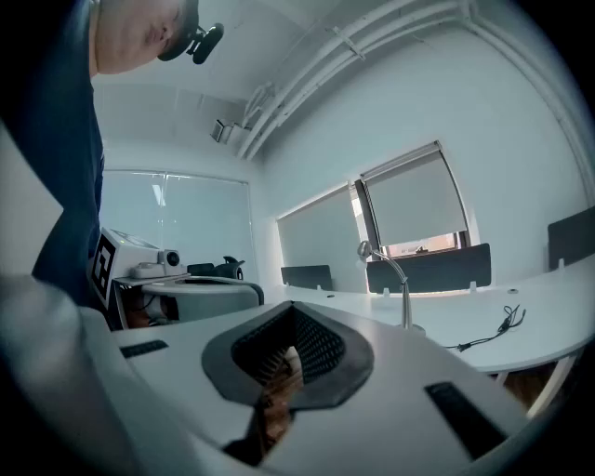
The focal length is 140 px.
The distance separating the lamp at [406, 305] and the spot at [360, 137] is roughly 4 ft.
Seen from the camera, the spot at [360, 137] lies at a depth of 3 ft.
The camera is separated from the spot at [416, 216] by 3 ft.
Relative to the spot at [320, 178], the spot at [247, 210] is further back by 2 ft.
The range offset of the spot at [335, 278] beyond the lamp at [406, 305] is 3 ft.
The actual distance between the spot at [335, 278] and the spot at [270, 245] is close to 4 ft.
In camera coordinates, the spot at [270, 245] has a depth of 7 ft.
